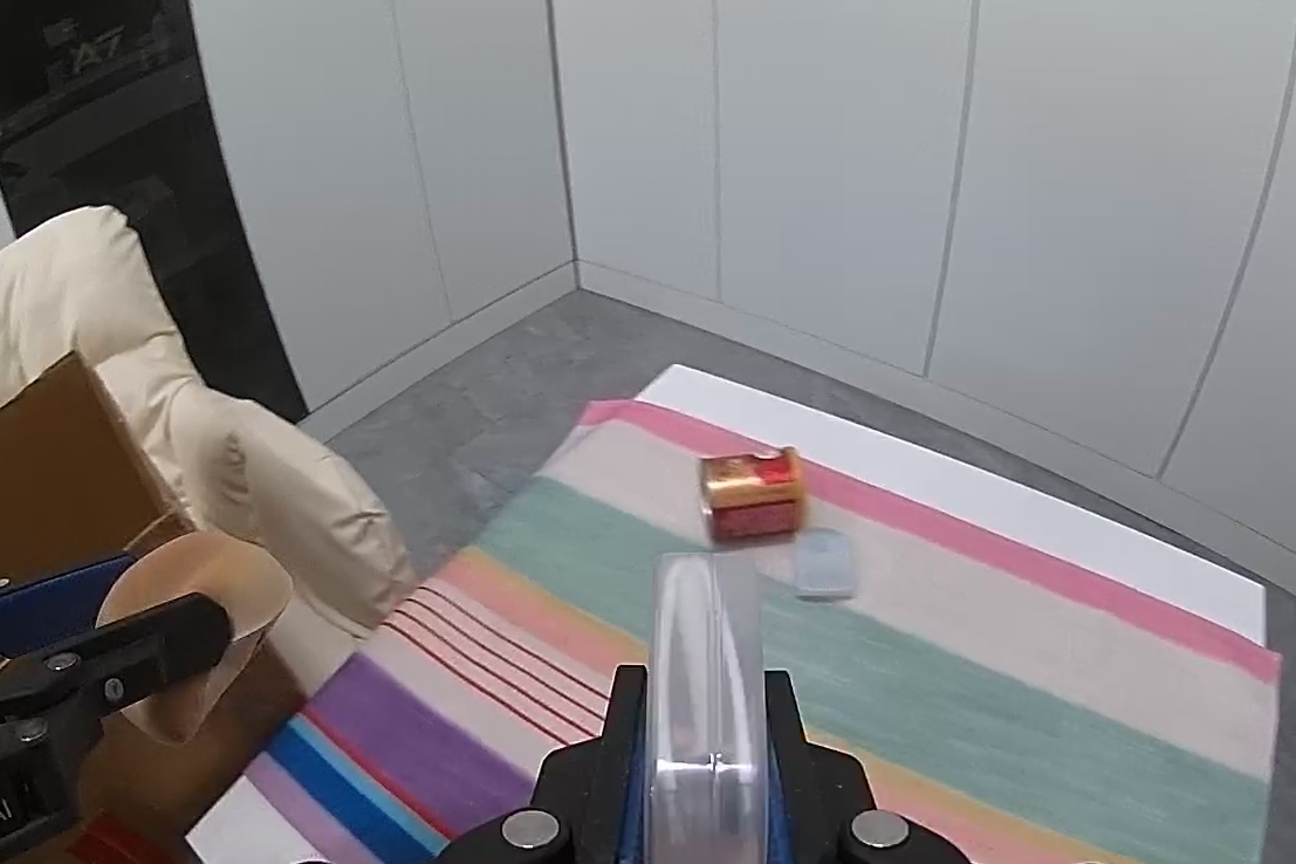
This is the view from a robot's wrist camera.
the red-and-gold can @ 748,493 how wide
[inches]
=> 2.5 in
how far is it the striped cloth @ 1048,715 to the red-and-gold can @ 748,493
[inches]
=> 9.0 in
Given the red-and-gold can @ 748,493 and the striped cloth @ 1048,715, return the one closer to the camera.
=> The striped cloth
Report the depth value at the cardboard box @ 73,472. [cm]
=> 41.0 cm
